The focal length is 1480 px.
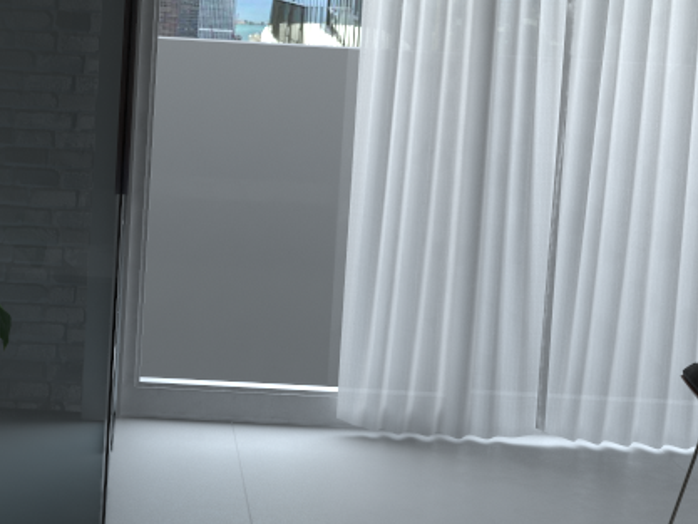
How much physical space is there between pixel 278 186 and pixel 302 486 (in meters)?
0.97

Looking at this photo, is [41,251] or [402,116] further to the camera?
[402,116]

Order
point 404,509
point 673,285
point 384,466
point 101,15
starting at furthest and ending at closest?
point 673,285, point 384,466, point 404,509, point 101,15

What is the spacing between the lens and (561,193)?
178 inches

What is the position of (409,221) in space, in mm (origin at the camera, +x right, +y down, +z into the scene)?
(177, -122, 4483)

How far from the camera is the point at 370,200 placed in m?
4.44

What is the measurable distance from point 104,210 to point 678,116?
2009mm

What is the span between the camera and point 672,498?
13.8 feet

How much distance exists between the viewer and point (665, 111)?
455 cm

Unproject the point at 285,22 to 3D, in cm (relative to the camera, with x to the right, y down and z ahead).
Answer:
(-19, -72, 444)

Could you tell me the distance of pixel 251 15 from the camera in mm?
4417

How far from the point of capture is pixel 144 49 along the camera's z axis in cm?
434

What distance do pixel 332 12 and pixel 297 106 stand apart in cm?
30

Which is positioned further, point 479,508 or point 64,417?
point 479,508

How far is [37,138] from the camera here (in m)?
3.16

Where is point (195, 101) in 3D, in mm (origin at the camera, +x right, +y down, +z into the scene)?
(-464, -485, 4442)

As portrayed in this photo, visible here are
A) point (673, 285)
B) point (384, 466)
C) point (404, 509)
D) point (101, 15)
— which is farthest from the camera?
point (673, 285)

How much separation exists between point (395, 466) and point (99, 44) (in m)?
1.67

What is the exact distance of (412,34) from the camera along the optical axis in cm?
436

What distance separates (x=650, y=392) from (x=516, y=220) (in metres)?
0.67

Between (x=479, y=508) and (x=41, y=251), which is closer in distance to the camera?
(x=41, y=251)

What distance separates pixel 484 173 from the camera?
4444 millimetres

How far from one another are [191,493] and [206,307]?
2.67 ft
